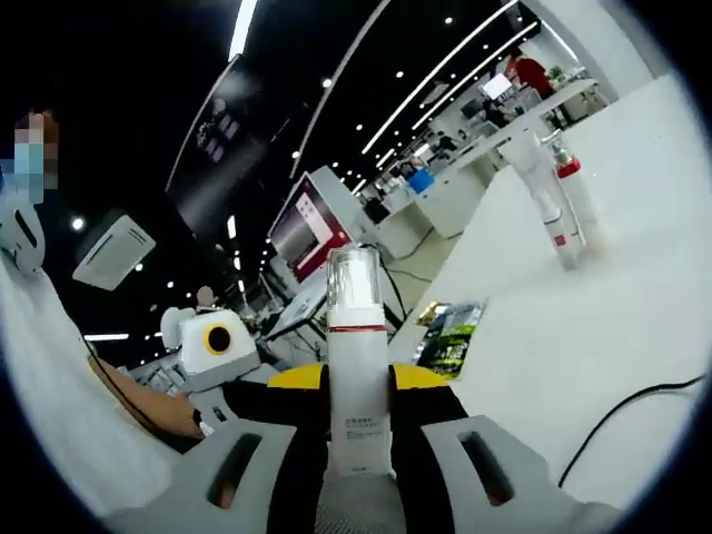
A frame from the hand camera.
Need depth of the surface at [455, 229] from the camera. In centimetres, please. 285.4
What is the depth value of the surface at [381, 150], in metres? 4.863
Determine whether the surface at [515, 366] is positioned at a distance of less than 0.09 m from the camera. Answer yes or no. no
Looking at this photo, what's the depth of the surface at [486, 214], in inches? 25.2
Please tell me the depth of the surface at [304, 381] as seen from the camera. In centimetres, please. 8.6
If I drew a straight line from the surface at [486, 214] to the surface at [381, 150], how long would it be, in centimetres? 484.4
